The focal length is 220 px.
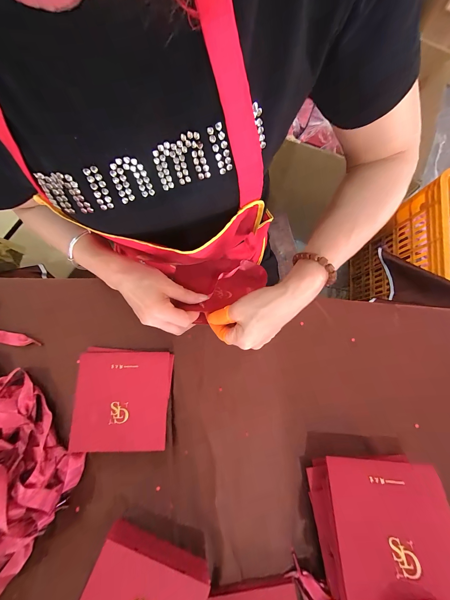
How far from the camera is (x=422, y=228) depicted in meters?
0.646

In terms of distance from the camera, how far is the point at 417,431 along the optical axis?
34.6cm

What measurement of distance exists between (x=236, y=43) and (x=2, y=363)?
1.688 ft

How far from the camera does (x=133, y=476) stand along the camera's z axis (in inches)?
13.42

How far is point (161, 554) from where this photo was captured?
286mm

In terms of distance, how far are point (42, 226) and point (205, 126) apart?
267mm

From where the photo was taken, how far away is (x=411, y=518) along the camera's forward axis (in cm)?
26.7

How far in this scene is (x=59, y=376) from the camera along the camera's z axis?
0.385 meters

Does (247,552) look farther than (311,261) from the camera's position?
Yes

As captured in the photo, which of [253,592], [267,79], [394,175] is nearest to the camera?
[267,79]

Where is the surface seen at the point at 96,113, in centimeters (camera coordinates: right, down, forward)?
(-9.1, -13.2, 15.9)

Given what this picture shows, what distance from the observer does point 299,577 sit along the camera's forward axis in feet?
1.007

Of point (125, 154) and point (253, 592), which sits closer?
point (125, 154)

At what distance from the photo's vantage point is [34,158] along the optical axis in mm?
169

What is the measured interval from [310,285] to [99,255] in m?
0.250

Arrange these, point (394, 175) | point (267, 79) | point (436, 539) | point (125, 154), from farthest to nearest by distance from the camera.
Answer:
point (436, 539) → point (394, 175) → point (125, 154) → point (267, 79)

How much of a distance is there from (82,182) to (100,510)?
1.420 ft

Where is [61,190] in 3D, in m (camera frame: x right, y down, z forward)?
(-0.134, -0.090, 0.184)

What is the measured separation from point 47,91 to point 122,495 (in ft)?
1.526

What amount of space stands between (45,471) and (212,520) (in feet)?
0.823

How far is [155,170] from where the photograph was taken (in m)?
0.188

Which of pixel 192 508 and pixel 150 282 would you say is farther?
pixel 192 508

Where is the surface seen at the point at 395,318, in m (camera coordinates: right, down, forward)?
(0.287, 0.031, 0.379)
